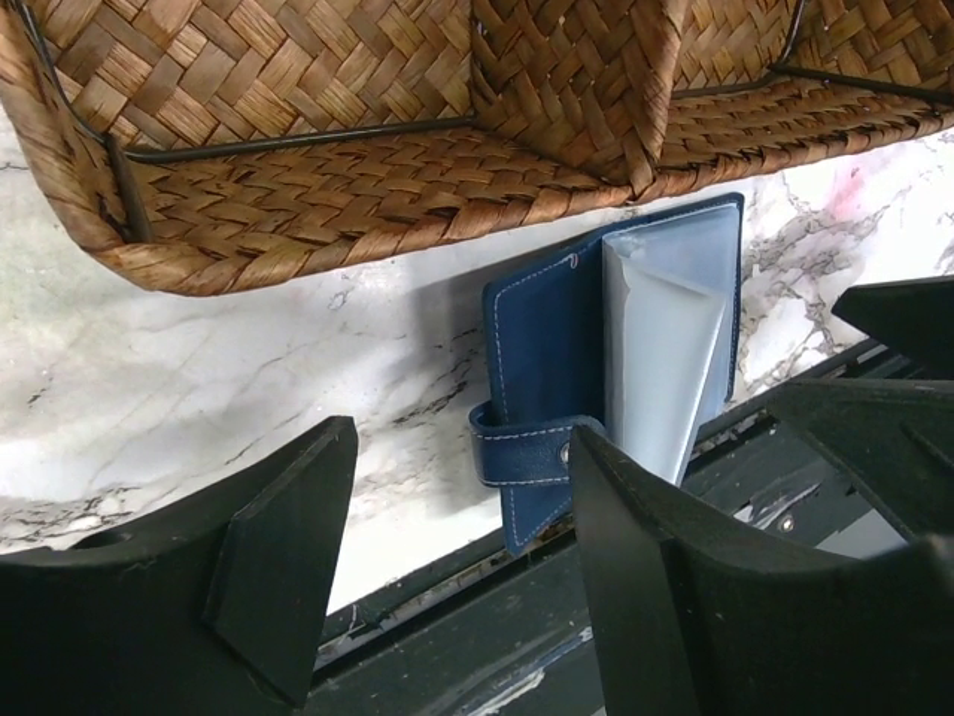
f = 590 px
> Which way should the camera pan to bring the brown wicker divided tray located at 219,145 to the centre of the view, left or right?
left
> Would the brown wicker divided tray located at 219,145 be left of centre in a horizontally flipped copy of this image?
no
